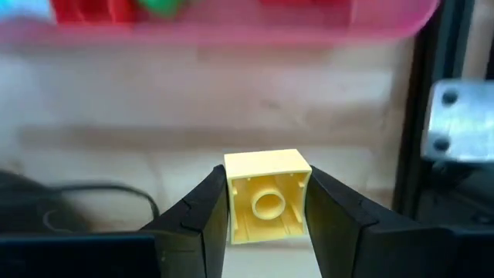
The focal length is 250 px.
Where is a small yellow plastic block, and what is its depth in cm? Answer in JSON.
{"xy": [268, 174], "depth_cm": 9.2}
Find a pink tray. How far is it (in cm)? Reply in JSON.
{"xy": [217, 22], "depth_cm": 16.6}
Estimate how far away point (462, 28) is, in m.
0.15
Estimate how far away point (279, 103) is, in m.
0.18
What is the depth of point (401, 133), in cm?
18.3
